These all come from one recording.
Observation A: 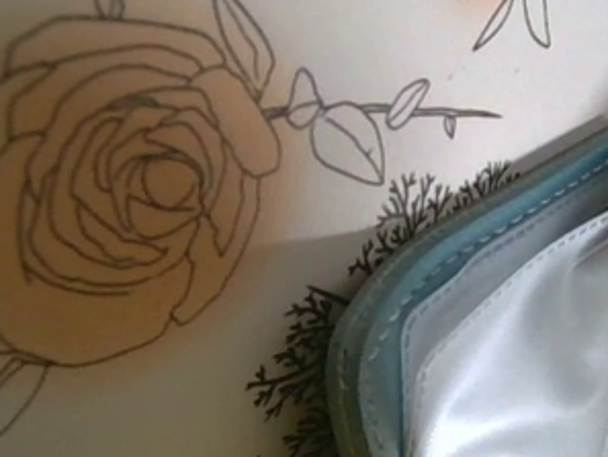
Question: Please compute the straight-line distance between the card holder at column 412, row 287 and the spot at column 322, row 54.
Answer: 2.7 cm

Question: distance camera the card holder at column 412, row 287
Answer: 8.0 cm

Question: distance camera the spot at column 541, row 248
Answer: 9.4 cm

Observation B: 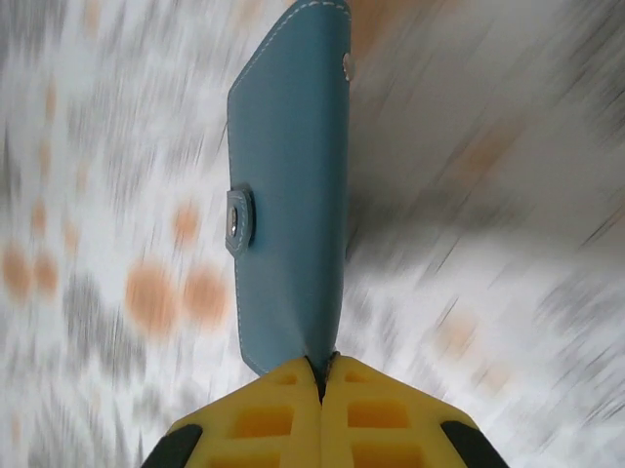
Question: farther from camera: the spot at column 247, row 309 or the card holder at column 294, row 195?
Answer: the spot at column 247, row 309

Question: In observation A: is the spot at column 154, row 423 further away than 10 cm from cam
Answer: no

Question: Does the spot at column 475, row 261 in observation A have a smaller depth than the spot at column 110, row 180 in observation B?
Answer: yes

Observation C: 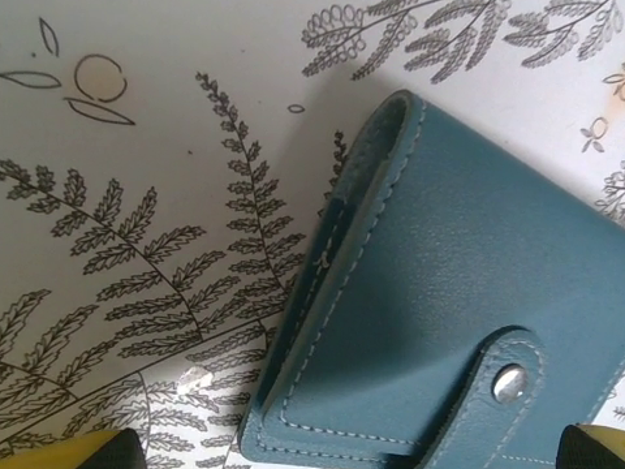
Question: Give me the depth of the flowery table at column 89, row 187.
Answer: 8.7 cm

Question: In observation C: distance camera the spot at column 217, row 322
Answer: 10.2 cm

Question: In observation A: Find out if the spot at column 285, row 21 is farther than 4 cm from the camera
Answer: yes

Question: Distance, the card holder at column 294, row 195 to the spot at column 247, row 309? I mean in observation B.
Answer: 5.6 cm

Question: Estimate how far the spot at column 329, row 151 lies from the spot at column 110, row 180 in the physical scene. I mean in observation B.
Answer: 17.8 cm

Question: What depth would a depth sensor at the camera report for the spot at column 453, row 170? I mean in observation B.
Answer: 13.1 cm

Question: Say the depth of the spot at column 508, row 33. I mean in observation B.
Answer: 11.9 cm

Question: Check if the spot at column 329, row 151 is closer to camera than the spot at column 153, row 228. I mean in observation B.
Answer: yes

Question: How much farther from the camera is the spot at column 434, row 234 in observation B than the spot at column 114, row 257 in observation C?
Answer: 4.5 cm

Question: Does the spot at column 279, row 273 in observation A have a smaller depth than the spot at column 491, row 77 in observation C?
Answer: yes

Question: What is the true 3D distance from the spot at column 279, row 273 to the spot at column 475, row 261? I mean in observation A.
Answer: 2.5 cm

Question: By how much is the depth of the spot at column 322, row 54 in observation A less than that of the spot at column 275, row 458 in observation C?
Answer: 4.2 cm

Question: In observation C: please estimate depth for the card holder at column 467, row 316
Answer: 10.7 cm

